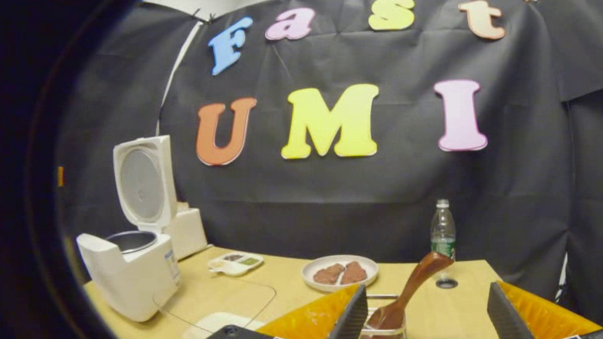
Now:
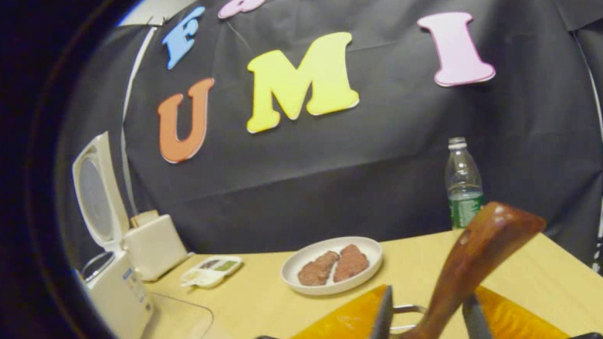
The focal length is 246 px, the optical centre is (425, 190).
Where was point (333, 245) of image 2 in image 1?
[341, 260]
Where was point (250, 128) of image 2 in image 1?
[284, 154]
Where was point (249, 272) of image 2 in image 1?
[269, 269]
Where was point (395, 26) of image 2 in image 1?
[415, 87]
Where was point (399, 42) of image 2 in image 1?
[416, 103]
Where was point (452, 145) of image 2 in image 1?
[439, 204]
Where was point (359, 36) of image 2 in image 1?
[384, 91]
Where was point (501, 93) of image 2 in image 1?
[491, 158]
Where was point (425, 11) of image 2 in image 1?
[442, 76]
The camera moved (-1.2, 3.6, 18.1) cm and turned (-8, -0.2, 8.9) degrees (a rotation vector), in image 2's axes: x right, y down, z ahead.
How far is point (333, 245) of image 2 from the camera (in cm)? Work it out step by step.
Same point in image 1: (341, 260)
Lens distortion: too large to triangulate
Estimated depth: about 50.0 cm
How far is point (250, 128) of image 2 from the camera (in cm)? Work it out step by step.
Same point in image 1: (284, 154)
Lens distortion: too large to triangulate
Estimated depth: about 55.7 cm
